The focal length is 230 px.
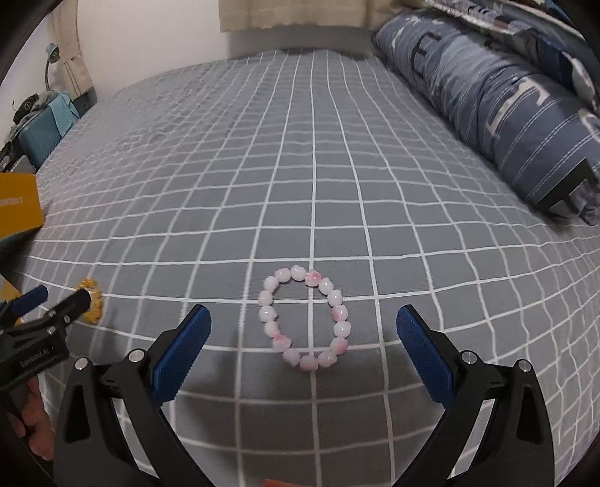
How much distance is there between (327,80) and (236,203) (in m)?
0.543

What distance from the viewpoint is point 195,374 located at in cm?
12.9

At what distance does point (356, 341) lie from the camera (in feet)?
0.481

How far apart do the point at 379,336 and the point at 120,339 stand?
20.9 centimetres

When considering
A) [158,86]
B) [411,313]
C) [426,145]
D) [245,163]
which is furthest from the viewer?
[158,86]

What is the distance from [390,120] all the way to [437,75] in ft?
0.633

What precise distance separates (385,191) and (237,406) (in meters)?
0.249

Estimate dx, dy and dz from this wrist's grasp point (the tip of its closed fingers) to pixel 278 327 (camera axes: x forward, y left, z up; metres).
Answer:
(0.020, 0.020, -0.021)

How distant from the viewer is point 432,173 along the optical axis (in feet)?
0.911

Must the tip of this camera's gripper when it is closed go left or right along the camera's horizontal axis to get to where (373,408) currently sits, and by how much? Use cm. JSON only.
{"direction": "right", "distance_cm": 4.3}

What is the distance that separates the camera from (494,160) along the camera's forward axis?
30.9 cm

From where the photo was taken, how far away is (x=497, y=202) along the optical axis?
0.781ft

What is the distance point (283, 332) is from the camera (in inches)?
5.95

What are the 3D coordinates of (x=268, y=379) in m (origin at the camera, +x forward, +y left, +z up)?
(0.131, 0.024, -0.089)

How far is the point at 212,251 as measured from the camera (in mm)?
196

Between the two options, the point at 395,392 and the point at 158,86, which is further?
the point at 158,86

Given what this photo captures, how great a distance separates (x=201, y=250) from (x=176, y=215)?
0.068m

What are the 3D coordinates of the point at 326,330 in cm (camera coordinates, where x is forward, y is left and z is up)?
(15.2, -1.4, -6.0)

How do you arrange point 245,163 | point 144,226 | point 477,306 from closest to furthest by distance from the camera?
point 477,306 → point 144,226 → point 245,163

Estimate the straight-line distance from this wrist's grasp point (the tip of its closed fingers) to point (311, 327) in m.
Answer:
0.033

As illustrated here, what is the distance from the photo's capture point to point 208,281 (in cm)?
17.5

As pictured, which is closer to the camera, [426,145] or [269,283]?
[269,283]

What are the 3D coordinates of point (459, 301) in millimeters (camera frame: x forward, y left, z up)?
(155, -126, -47)

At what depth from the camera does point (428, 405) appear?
11.4 cm

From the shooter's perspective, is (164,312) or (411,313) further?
(164,312)

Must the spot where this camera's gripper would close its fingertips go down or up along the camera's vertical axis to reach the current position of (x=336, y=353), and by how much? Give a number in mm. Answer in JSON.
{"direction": "down", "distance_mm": 34}

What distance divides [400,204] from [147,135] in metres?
0.533
